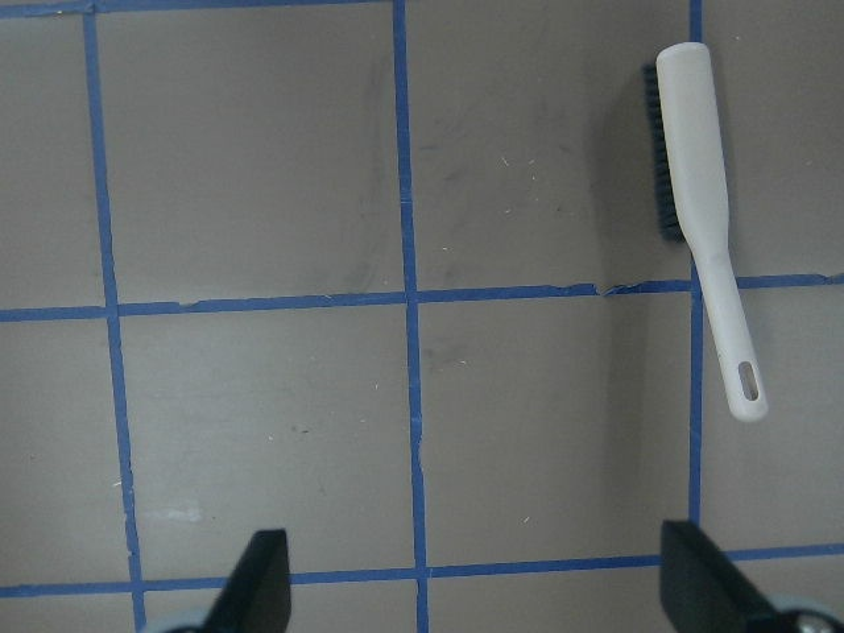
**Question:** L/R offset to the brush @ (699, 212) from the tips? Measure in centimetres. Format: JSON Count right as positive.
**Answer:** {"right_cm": 18.7}

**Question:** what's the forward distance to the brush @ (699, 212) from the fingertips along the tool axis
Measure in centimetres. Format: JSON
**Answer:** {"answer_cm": 30.3}

